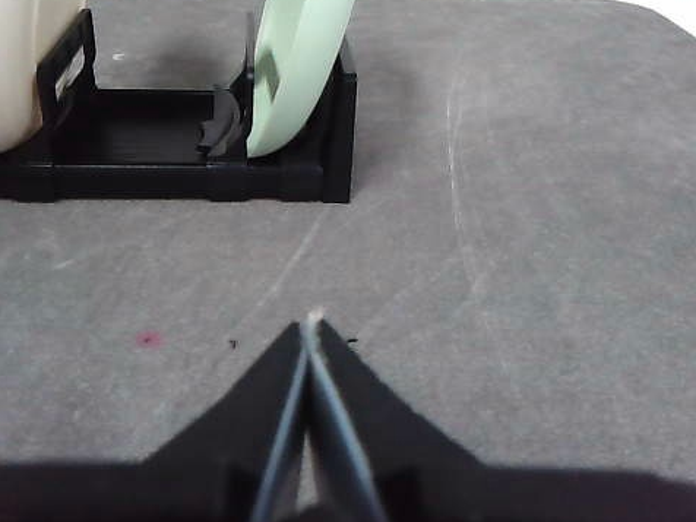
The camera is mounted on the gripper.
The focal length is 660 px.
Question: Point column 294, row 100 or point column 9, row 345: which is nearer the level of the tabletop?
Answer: Point column 9, row 345 is lower.

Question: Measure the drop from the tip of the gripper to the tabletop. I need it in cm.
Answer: The drop is 11.5 centimetres.

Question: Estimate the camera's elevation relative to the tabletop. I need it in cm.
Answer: It's 21.2 centimetres up.

